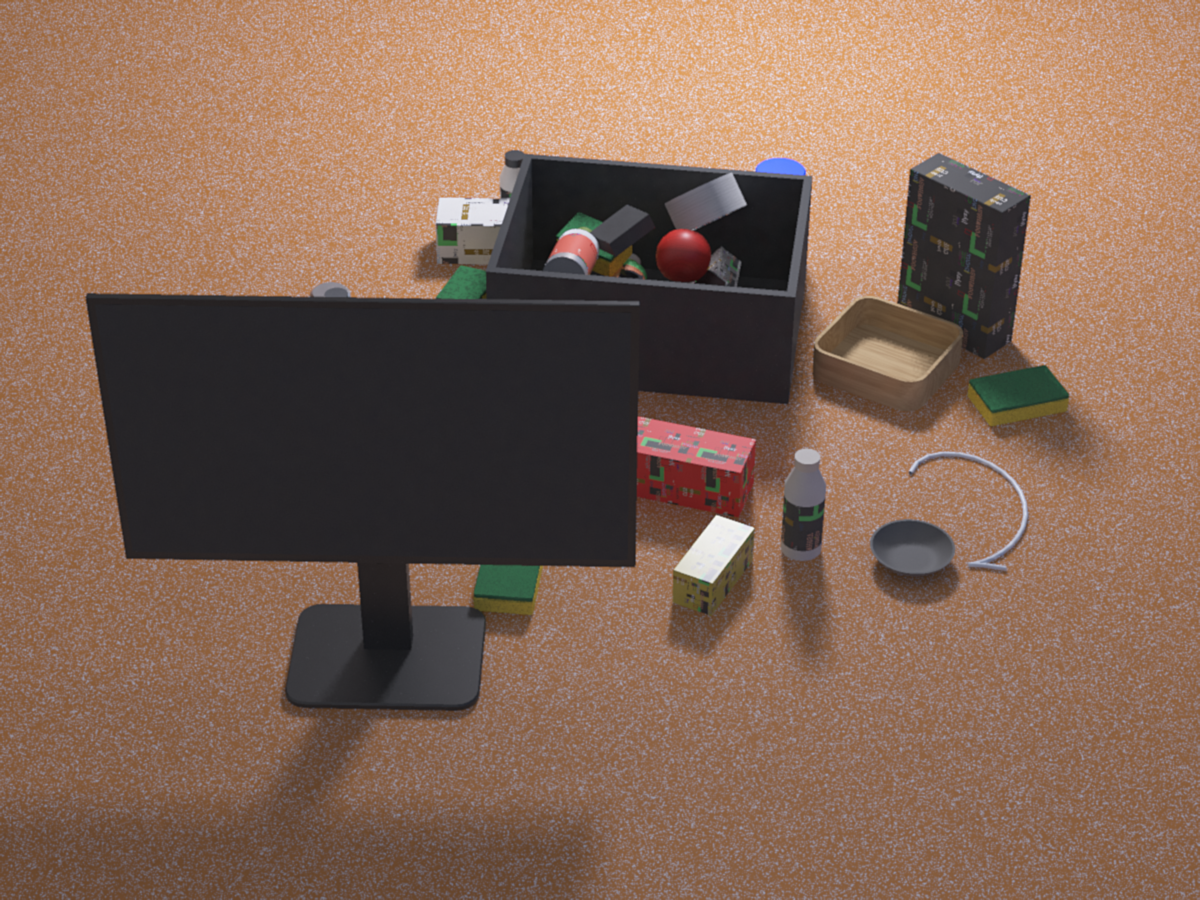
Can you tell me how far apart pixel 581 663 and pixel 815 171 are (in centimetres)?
114.5

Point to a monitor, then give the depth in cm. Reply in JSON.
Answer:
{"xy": [373, 458], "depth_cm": 255.4}

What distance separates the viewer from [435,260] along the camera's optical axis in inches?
133.91

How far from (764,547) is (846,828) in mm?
468

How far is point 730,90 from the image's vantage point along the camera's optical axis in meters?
3.795

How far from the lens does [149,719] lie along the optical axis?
2.659 metres

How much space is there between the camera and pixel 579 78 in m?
3.825

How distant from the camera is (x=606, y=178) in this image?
129.86 inches

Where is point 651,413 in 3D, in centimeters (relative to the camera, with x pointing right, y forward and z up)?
(6.7, 311.3, 4.8)

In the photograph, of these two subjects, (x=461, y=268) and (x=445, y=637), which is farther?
(x=461, y=268)

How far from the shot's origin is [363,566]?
2661mm

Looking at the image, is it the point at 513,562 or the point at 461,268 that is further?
the point at 461,268

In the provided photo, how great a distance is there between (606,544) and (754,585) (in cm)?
29.1

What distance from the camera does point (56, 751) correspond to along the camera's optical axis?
2619mm

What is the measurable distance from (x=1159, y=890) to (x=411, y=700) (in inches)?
32.89

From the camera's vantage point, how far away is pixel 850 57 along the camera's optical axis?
3.883 metres

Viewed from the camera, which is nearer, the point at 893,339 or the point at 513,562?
the point at 513,562

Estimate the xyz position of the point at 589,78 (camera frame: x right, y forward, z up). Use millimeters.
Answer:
(-17, 3825, 597)
